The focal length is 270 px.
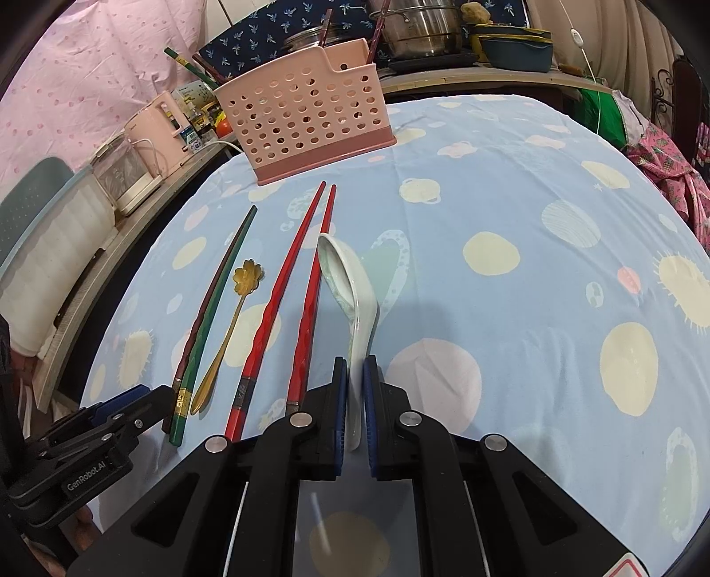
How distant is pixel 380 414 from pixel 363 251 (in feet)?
0.395

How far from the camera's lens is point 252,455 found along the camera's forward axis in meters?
0.064

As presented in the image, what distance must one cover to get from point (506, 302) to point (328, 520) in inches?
5.25

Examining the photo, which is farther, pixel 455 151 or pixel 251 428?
pixel 455 151

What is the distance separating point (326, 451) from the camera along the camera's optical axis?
65mm

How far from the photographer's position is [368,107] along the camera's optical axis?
0.849 ft

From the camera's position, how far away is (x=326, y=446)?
0.221 feet

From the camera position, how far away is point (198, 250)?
0.267 m

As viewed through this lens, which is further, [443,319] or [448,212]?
[448,212]

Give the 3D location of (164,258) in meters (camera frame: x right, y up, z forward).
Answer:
(-0.254, 0.053, 0.296)

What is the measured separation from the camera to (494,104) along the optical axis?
327mm

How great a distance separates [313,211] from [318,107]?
0.139 metres

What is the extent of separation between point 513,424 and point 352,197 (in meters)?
0.205

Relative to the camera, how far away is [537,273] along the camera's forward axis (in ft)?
0.423

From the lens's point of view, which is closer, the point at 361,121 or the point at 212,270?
the point at 212,270

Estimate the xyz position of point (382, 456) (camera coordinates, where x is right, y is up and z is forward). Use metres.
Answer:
(0.007, -0.041, 0.063)

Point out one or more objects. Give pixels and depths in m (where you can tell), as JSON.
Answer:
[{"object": "white ceramic spoon", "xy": [351, 284]}, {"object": "gold flower spoon", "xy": [231, 323], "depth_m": 0.178}, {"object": "pink perforated utensil holder", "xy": [305, 120], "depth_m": 0.264}]

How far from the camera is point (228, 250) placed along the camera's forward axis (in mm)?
238
